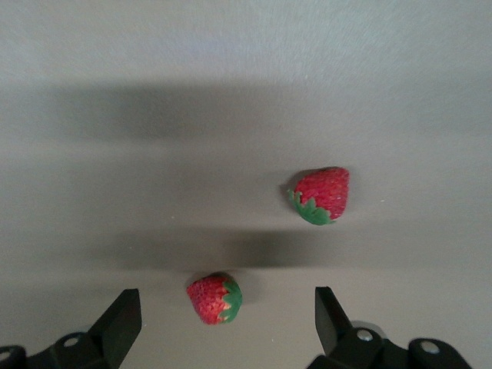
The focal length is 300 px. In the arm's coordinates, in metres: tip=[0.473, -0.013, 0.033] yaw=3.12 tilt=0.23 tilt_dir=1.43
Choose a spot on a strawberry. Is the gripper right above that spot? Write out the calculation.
Strawberry: pixel (215, 299)
Spot straight below the gripper: (233, 251)
Gap right in the image ≈ -0.011 m
Gap up in the image ≈ -0.023 m
Image right, in the arm's axes = (cos(yaw), sin(yaw)) = (cos(3.12), sin(3.12)) = (-1.000, 0.022)
Image up, in the arm's axes = (-sin(yaw), cos(yaw)) = (-0.022, -1.000)
Move = gap right × image right + gap up × image up = -0.011 × (-1.000, 0.022) + (-0.023) × (-0.022, -1.000) = (0.012, 0.023) m
Target = tip + move = (0.473, -0.013) + (0.012, 0.023) = (0.485, 0.010) m
Length of the move = √(0.012² + 0.023²) = 0.026 m
Lined up (within 0.02 m)? 0.026 ≥ 0.02, so no
